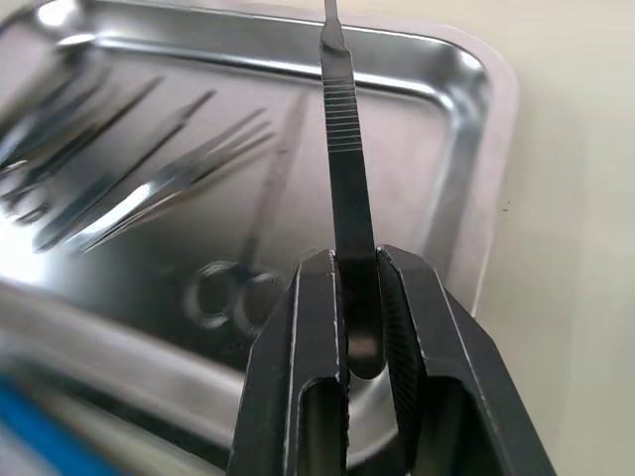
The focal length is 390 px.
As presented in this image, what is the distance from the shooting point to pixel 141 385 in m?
0.15

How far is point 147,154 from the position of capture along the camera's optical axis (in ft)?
0.71

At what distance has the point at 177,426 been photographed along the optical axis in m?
0.14

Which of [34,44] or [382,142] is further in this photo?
[34,44]

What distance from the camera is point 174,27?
0.26 m

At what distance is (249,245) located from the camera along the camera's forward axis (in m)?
0.18

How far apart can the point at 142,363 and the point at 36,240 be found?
0.10 metres

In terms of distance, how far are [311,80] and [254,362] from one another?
7.97 inches

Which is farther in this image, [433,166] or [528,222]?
[433,166]

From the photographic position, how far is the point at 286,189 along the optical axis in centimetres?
19.4

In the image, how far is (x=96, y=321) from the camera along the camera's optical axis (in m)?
0.17

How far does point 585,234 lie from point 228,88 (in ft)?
0.67

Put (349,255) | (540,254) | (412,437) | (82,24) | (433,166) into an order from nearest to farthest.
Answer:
(412,437) → (349,255) → (540,254) → (433,166) → (82,24)

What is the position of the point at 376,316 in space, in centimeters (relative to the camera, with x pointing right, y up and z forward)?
(1.3, -1.9, 8.7)

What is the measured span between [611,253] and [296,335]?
15.4cm

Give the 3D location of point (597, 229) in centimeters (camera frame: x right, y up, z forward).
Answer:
(11.7, 0.1, 16.2)

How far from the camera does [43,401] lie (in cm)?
15.1

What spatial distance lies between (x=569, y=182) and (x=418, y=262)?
12.9 centimetres

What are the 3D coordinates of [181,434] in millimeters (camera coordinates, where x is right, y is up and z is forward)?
(-50, -73, 140)

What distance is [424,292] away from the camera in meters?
0.07

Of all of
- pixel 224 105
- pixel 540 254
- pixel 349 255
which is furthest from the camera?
pixel 224 105

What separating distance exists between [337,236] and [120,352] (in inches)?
4.73

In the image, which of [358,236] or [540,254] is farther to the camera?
[540,254]
